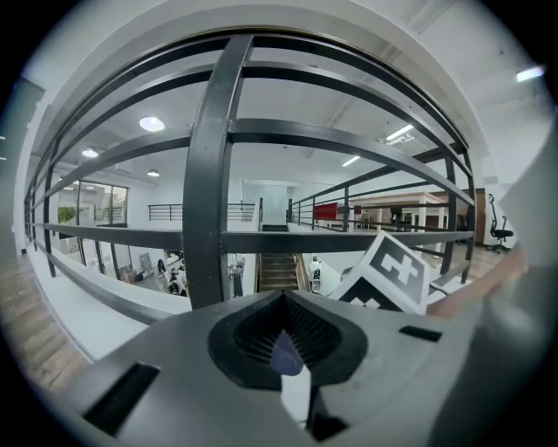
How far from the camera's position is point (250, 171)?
20.395 ft

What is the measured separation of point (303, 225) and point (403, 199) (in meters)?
3.52

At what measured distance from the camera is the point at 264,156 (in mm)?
6088

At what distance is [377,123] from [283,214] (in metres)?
6.44

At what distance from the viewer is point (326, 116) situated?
341.4cm

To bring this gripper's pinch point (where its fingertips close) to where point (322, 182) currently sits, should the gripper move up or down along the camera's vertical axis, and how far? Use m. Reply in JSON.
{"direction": "up", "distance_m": 2.304}

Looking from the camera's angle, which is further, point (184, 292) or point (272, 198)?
point (272, 198)

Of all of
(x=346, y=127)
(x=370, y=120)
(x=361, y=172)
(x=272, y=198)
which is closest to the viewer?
(x=370, y=120)

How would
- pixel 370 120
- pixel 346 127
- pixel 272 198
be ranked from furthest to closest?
pixel 272 198
pixel 346 127
pixel 370 120

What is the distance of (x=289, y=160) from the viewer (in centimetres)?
627.7

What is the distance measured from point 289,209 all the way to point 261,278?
3556mm

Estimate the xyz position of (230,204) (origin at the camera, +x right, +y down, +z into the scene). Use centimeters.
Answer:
(-255.1, -97.5, 620.4)

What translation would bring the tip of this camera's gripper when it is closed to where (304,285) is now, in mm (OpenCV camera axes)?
(665, 1773, 3622)

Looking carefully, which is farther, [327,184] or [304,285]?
[327,184]

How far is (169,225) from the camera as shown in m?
5.80

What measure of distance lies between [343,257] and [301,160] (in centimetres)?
591.0

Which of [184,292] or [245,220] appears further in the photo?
[245,220]

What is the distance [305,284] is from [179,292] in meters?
3.96

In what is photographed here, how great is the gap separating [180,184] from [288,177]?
570.6 centimetres

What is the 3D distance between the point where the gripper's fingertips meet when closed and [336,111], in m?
4.64

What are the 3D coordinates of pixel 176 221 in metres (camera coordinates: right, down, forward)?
(-5.582, -0.167, 5.855)

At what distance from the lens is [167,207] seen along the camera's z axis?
5743 mm

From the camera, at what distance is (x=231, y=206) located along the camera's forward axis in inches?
250.18

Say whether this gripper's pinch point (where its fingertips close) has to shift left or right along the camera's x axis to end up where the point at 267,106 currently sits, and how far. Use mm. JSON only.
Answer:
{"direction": "left", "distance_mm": 464}

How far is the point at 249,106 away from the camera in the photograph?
311.7cm

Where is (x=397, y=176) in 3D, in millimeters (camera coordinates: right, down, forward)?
(4632, -1929, 4142)

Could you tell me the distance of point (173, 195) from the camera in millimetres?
5743
